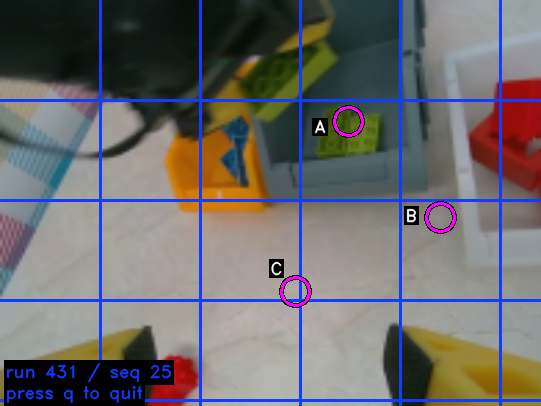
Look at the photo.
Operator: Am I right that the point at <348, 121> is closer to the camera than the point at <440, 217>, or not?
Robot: Nope.
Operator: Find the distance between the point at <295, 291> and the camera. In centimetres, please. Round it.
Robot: 36 centimeters.
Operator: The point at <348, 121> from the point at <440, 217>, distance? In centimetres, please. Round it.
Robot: 14 centimeters.
